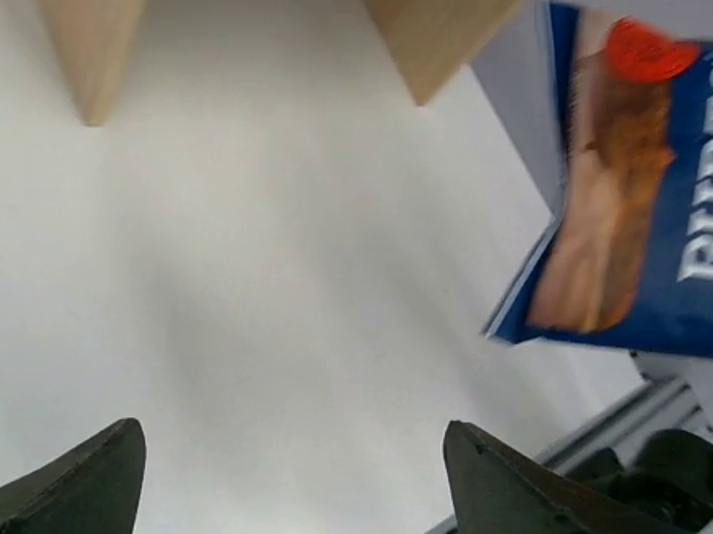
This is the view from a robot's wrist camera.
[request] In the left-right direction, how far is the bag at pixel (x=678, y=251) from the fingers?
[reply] Right 0.127 m.
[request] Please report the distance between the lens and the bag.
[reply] 0.208 m.
